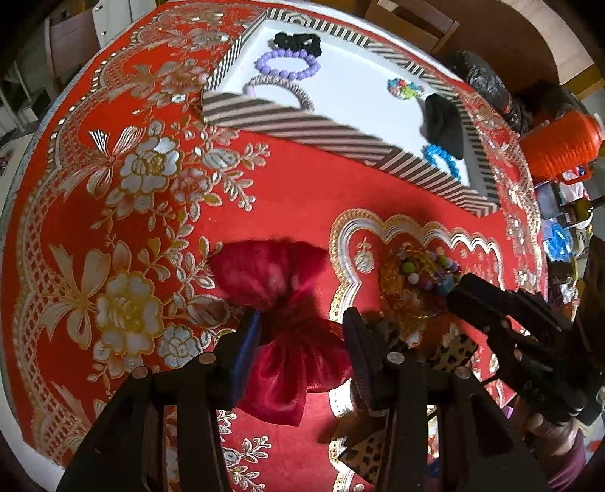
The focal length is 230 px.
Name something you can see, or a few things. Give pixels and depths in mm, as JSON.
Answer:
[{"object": "red satin bow", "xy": [280, 303], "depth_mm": 128}, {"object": "red-clothed table", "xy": [302, 189], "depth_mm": 162}]

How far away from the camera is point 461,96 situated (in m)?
0.36

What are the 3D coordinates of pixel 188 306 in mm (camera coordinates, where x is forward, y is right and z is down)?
(123, -67, 31)

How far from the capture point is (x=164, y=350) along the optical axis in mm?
112

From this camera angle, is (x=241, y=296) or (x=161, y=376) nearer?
(x=161, y=376)

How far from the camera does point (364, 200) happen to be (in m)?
0.18

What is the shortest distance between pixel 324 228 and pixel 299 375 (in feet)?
0.32

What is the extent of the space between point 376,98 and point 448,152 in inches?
4.32

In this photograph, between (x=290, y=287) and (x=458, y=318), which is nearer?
(x=290, y=287)

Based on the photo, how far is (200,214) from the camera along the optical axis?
0.447ft

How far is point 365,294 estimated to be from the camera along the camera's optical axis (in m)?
0.16

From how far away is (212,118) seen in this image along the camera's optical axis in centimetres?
14.2

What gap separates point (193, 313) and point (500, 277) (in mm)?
356

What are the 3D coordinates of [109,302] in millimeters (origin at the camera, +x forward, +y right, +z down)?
(105, -121, 30)

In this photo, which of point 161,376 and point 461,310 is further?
point 461,310

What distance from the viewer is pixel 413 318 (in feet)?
0.56

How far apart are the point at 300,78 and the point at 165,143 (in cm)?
14.6

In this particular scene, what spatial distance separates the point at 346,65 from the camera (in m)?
0.22
